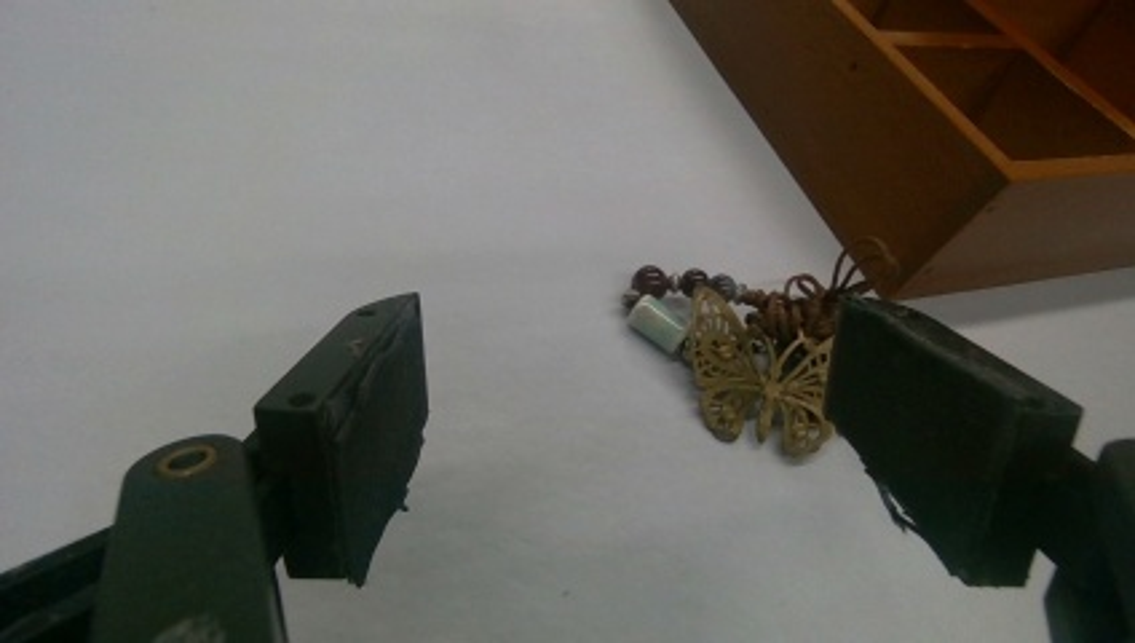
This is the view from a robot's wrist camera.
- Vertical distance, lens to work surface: 0.123 meters
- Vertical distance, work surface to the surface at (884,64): 0.048 meters
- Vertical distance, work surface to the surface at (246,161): 0.000 meters
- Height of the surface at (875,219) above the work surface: 0.015 meters
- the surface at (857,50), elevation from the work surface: 0.045 meters
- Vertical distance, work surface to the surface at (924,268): 0.016 meters
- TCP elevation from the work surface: 0.032 meters
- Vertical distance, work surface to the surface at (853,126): 0.029 meters
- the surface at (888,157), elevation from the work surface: 0.031 meters
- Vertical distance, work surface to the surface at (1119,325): 0.000 meters
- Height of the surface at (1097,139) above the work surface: 0.043 meters
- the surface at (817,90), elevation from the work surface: 0.028 meters
